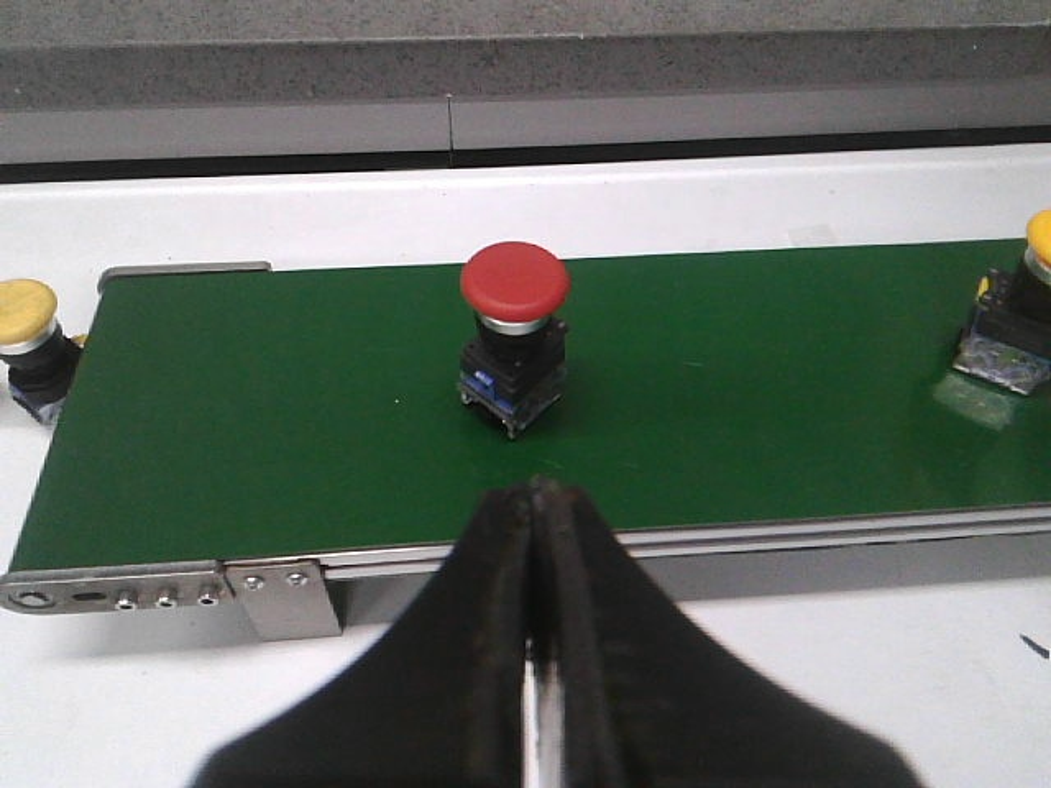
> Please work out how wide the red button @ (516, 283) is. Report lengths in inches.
around 1.5 in
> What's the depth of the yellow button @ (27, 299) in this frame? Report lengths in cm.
around 36.2 cm
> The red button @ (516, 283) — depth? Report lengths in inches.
around 11.0 in
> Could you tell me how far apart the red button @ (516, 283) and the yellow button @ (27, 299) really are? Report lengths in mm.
around 234 mm
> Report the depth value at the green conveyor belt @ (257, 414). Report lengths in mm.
around 332 mm
